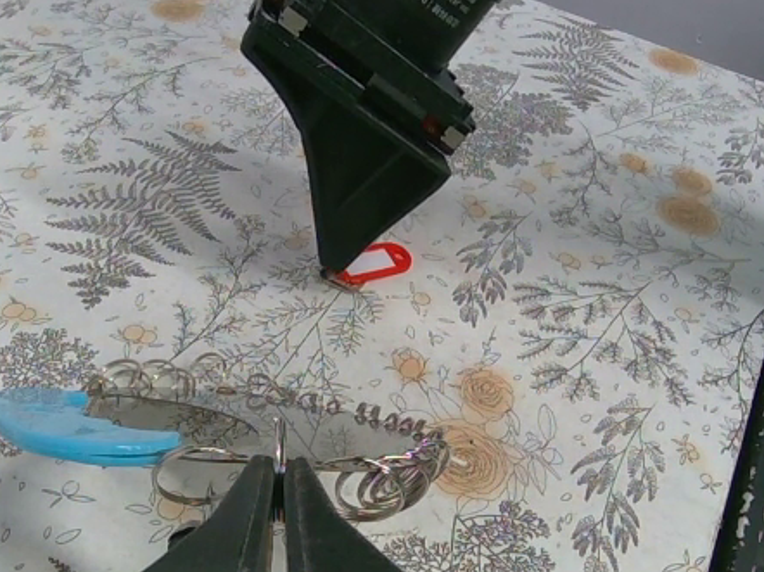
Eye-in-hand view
To bring the tool in line with the cloth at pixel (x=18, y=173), nudge it left.
In the gripper's forward direction, the gap from the tips to the cloth measures 10 inches.
